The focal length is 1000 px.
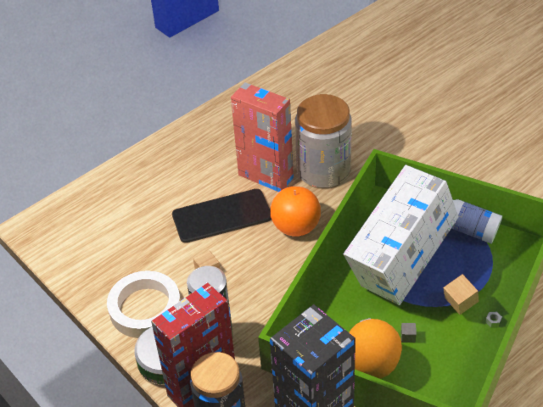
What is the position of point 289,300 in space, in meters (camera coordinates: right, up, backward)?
(0.025, -0.135, -1.388)

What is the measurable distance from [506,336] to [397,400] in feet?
0.56

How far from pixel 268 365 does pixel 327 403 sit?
18.0cm

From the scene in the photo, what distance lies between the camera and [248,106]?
1522 millimetres

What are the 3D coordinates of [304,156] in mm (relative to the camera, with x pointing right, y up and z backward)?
(52, 75, -1585)

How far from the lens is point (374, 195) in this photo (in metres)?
1.60

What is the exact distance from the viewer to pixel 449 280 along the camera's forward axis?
1.47 meters

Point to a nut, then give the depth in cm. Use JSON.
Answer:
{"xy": [495, 316], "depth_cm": 142.4}

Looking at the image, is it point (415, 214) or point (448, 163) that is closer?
point (415, 214)

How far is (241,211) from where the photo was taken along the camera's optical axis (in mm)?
1586

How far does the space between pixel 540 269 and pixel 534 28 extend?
0.63 metres

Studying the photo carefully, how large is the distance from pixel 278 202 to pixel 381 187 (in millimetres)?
193

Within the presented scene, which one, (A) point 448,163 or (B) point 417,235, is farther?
(A) point 448,163

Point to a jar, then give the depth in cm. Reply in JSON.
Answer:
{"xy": [323, 141], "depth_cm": 154.3}

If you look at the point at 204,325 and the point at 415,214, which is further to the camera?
the point at 415,214

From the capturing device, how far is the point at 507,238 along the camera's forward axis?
152.9 centimetres

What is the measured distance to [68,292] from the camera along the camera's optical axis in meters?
1.50

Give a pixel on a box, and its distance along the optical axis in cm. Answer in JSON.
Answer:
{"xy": [402, 234], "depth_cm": 137.1}

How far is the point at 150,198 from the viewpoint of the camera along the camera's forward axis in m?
1.63

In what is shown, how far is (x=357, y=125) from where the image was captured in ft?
5.66

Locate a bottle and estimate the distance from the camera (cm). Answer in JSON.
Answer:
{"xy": [476, 221], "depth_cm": 147.9}
